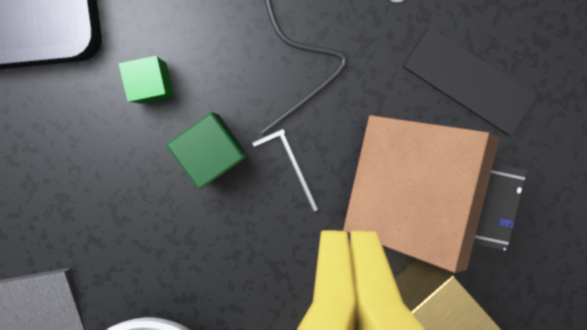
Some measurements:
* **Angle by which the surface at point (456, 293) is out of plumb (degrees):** 90
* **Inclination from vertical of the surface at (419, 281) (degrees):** 0
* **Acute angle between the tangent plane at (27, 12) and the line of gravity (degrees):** 90
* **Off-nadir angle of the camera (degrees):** 4
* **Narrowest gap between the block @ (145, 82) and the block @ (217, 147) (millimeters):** 29
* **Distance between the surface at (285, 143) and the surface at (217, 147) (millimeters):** 56
